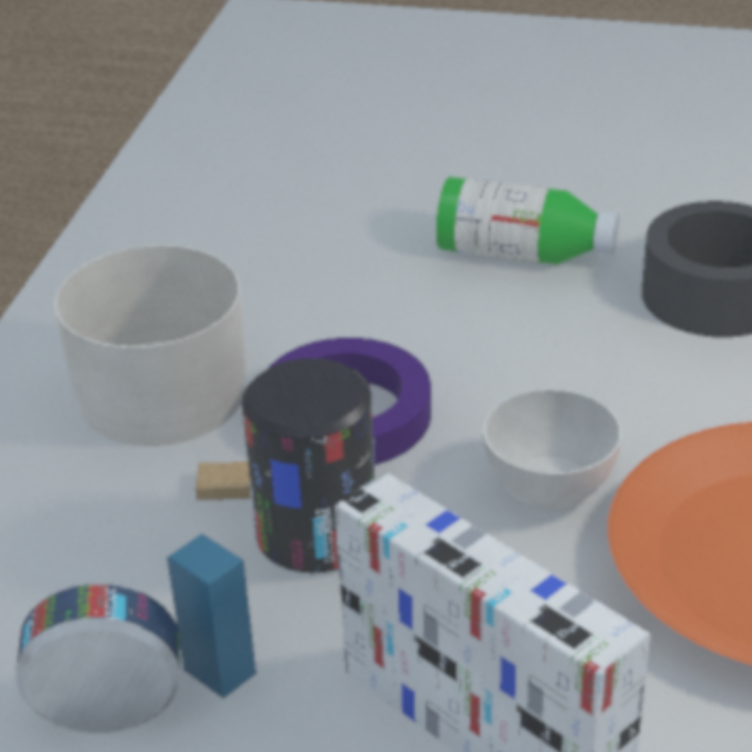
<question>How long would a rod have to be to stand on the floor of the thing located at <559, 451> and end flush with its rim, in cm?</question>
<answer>4.1</answer>
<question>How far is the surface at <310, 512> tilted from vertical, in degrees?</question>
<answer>0</answer>
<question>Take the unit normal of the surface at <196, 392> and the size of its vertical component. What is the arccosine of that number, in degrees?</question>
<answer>87</answer>
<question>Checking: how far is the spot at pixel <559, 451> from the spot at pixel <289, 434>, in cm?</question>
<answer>21.6</answer>
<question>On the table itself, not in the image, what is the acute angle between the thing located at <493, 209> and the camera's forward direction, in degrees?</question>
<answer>72</answer>
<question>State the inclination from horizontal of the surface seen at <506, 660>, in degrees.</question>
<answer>90</answer>
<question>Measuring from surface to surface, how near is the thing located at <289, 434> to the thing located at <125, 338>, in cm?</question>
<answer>8.7</answer>
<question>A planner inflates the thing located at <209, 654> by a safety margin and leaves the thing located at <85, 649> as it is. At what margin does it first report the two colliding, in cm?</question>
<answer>0.7</answer>
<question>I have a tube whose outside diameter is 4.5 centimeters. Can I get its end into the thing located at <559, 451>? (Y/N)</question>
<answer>Y</answer>
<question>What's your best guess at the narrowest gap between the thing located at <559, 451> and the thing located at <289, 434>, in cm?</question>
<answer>7.2</answer>
